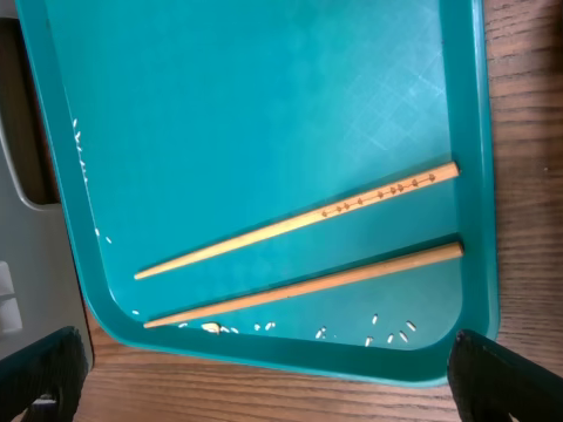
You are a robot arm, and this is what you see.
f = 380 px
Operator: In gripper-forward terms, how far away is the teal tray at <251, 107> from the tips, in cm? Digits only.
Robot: 16.3
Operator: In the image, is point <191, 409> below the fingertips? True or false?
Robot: True.
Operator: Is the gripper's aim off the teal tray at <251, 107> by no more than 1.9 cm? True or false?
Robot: False.
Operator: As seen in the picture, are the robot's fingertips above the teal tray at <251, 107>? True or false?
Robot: False.
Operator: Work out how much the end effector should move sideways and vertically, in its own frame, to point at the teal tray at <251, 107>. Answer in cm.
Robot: left by 0.9; up by 3.2
